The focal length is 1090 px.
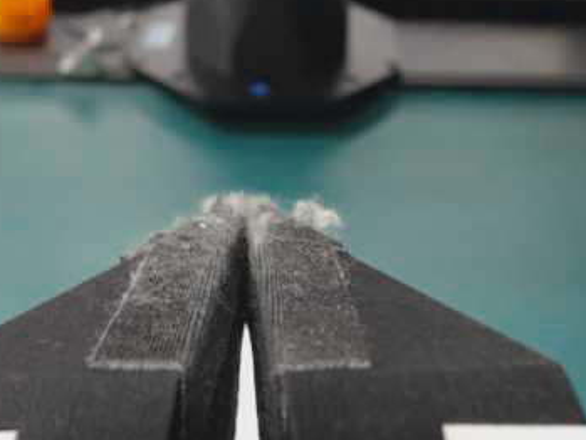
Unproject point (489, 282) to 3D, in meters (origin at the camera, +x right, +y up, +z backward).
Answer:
(0.116, -0.037, -0.647)

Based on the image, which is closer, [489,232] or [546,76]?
[489,232]

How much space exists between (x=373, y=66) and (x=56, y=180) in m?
0.277

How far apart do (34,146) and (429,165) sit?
0.912 ft

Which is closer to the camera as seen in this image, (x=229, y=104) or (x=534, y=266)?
(x=534, y=266)

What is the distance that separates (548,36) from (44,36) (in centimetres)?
44.5

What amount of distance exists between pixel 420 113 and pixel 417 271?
0.214 m

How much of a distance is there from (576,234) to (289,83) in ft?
0.833

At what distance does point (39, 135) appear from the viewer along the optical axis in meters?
0.781

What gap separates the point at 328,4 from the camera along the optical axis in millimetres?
827

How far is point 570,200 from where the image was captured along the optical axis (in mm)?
731

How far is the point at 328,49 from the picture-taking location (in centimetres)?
84.7

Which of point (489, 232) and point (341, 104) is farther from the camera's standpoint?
point (341, 104)

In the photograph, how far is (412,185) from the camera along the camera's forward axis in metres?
0.741

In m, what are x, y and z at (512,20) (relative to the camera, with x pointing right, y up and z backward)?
(0.202, 0.183, -1.006)

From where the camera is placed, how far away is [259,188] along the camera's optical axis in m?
0.727

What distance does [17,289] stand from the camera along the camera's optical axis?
617 mm

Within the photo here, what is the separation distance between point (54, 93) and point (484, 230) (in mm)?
355

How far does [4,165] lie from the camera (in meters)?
0.739

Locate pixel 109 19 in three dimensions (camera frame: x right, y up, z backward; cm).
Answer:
(-16.3, 17.9, -96.4)

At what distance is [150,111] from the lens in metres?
0.820
